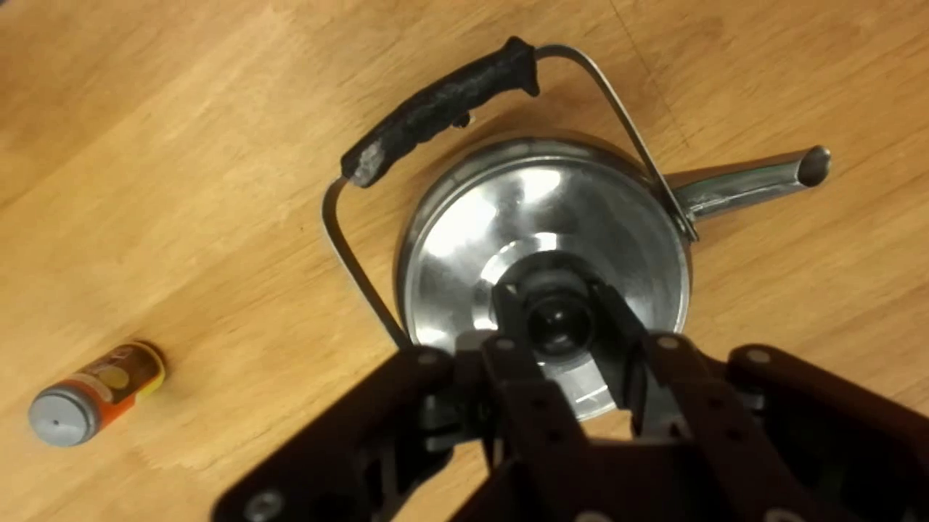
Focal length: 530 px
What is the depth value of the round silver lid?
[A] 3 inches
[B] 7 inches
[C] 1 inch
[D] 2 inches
[B]
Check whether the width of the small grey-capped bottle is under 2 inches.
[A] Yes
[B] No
[A]
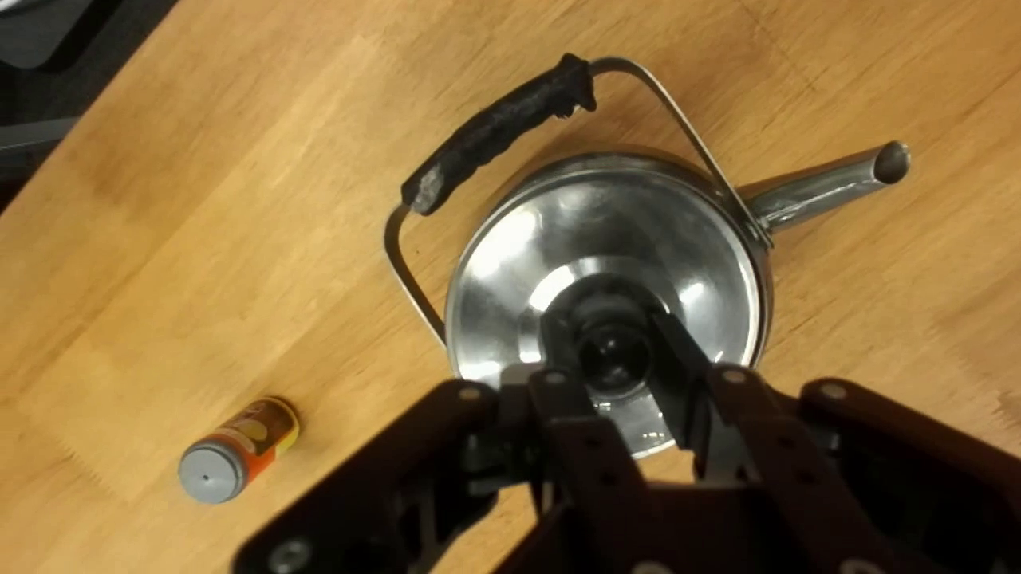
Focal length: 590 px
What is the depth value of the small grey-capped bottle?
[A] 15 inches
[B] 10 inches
[B]
